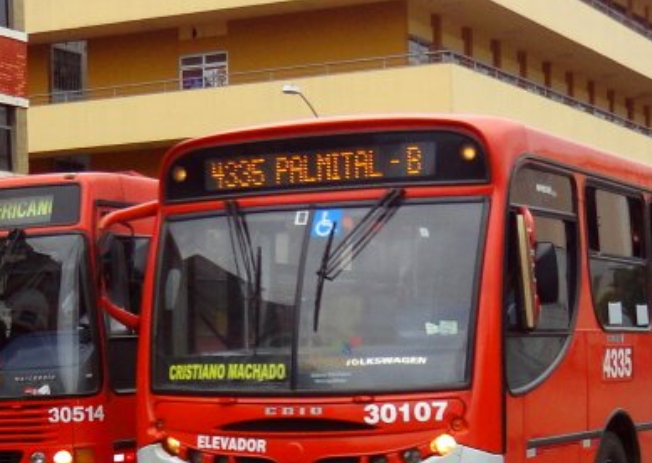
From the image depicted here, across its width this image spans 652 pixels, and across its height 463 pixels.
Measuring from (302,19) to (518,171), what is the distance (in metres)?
33.4

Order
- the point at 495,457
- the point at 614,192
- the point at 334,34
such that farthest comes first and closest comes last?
1. the point at 334,34
2. the point at 614,192
3. the point at 495,457

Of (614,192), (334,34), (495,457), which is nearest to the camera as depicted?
(495,457)

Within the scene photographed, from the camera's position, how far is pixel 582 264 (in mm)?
11293

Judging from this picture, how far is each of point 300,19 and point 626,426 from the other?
3218cm

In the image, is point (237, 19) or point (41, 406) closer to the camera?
point (41, 406)

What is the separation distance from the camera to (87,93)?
46.9 meters

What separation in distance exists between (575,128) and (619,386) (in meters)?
32.4

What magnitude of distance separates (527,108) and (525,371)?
31142 mm

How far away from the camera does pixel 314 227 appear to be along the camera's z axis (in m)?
10.1

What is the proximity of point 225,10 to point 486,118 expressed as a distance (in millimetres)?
33207

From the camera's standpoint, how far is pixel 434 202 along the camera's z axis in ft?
32.8

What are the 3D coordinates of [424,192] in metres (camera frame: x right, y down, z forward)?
(0.59, -0.24, 10.03)

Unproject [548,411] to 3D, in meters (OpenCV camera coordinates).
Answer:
(1.40, 1.13, 10.41)

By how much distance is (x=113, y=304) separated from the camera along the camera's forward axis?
1269cm

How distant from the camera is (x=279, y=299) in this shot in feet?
32.9

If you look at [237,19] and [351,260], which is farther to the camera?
[237,19]

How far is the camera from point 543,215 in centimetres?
1066

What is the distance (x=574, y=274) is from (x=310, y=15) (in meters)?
32.4

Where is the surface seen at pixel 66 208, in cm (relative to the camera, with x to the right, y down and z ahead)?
(-201, -17, 1291)

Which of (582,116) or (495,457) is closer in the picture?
(495,457)

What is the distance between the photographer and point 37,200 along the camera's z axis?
13.0 m

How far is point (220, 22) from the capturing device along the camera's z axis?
4452 centimetres
